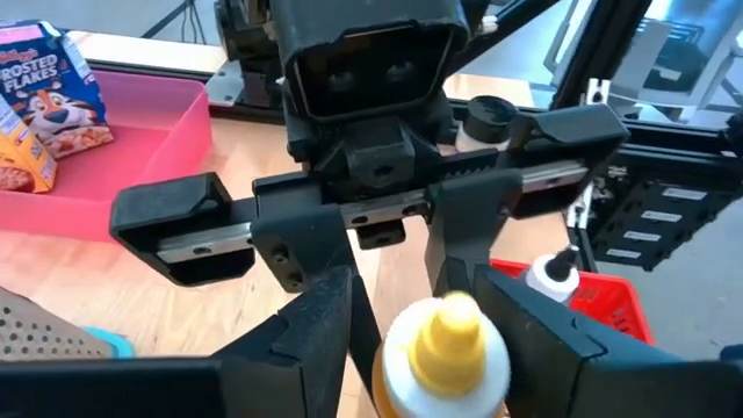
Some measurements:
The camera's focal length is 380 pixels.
- gripper-frame up/down to the blue frosted-cereal packet: up 1.8 inches
- the blue frosted-cereal packet depth along approach from fingertips: 11.4 inches
- gripper advance to level with the yellow cereal box seen at 27,161: 9.8 inches
